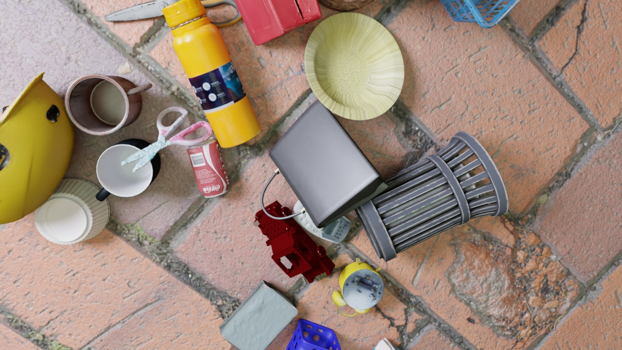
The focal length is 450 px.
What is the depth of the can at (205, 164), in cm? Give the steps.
Edges: (201, 144), (217, 196)
True span ≈ 9.4 cm
Apparent span = √((217 - 201)² + (196 - 144)²) = 54 px
Depth = focal length · true span / apparent span = 450 · 9.4 / 54 = 78.3 cm
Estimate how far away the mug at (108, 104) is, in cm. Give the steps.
Edges: (64, 103), (142, 103)
True span ≈ 12.4 cm
Apparent span = 142 - 64 = 78 px
Depth = focal length · true span / apparent span = 450 · 12.4 / 78 = 71.5 cm
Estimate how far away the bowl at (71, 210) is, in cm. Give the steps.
Edges: (34, 212), (110, 211)
True span ≈ 12.8 cm
Apparent span = √((110 - 34)² + (212 - 211)²) = 76 px
Depth = focal length · true span / apparent span = 450 · 12.8 / 76 = 75.8 cm
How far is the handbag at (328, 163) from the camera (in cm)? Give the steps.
Edges: (299, 116), (359, 206)
True span ≈ 18.4 cm
Apparent span = √((359 - 299)² + (206 - 116)²) = 108 px
Depth = focal length · true span / apparent span = 450 · 18.4 / 108 = 76.7 cm
